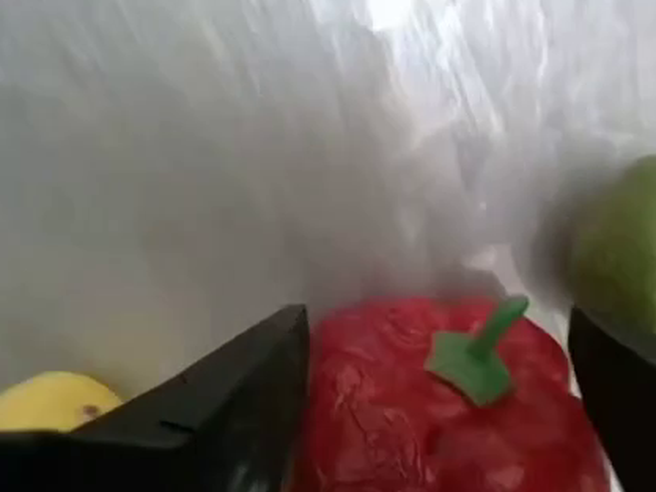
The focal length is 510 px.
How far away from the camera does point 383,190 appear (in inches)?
5.32

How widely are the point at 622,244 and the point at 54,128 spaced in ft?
0.433

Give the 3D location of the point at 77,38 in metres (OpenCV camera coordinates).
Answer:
(-0.057, -0.048, 0.124)

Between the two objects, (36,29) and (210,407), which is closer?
(210,407)

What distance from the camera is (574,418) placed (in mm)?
92

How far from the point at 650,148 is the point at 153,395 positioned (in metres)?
0.137

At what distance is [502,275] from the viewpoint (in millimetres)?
142

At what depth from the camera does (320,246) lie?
5.47 inches

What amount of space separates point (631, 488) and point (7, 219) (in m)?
0.148

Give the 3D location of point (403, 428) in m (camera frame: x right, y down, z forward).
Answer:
(0.013, 0.032, 0.088)

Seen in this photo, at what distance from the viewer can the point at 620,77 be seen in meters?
0.128

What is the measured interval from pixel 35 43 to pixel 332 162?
0.073 meters

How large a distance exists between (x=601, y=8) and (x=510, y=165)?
0.046m

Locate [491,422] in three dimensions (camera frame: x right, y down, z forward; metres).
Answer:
(0.029, 0.032, 0.089)

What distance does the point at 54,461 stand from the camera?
4.1cm

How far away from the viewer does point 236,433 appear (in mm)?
72

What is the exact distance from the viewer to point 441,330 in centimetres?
10.3

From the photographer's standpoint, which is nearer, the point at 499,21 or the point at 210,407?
the point at 210,407

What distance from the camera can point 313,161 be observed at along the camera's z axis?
133 mm

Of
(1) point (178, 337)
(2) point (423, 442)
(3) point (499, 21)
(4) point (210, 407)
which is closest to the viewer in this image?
(4) point (210, 407)

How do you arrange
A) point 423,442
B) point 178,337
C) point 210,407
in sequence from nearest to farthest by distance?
point 210,407 → point 423,442 → point 178,337

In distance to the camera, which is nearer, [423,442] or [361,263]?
[423,442]

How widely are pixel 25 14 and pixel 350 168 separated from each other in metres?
0.081
